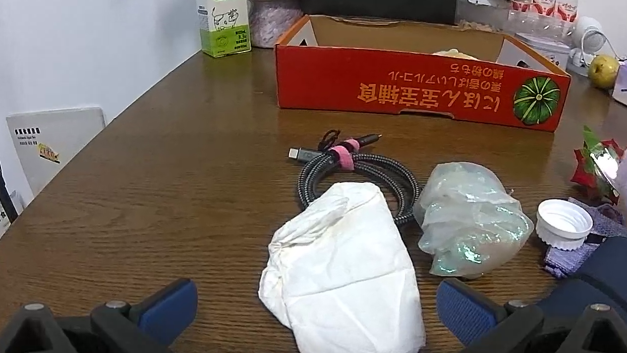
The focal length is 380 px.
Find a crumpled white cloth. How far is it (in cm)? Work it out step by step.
Location: (345, 282)
Opposite edges: (272, 313), (409, 256)
Span in pixels = sqrt((409 - 272)^2 + (313 - 256)^2) = 148 px
Actual span ≈ 7.7 cm
Depth = focal length * actual span / span in pixels = 380 * 7.7 / 148 = 19.8 cm
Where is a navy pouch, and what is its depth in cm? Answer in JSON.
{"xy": [622, 286], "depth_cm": 14.7}
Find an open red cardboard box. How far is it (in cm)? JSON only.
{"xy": [420, 89], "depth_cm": 37.1}
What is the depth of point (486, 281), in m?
0.201
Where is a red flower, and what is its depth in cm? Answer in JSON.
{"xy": [594, 164], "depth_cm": 26.0}
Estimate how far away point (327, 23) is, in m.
0.551
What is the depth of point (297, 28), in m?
0.462
